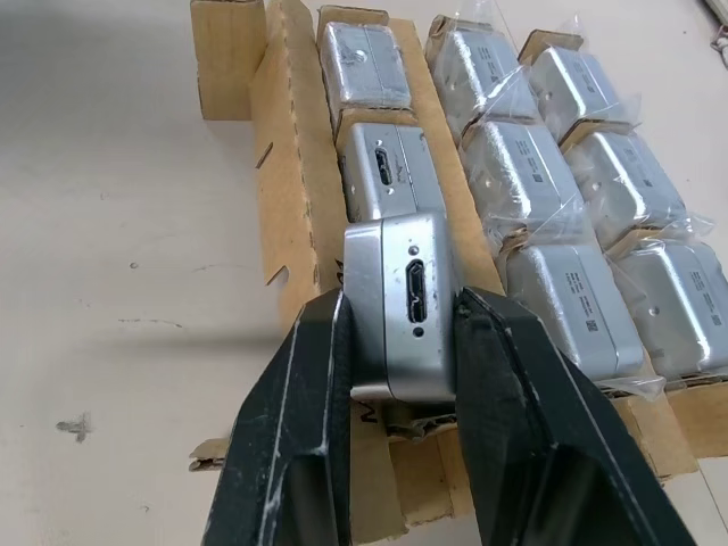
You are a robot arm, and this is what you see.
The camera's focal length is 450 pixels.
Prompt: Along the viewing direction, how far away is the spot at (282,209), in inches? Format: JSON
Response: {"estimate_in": 5.2}

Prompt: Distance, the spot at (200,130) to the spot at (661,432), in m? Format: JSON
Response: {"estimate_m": 0.183}

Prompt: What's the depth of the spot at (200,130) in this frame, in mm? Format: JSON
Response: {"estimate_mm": 179}

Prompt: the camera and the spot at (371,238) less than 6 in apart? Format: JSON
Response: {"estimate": true}

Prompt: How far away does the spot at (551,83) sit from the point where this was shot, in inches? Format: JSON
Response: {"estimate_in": 7.0}

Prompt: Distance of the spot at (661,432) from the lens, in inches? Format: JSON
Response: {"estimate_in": 4.6}

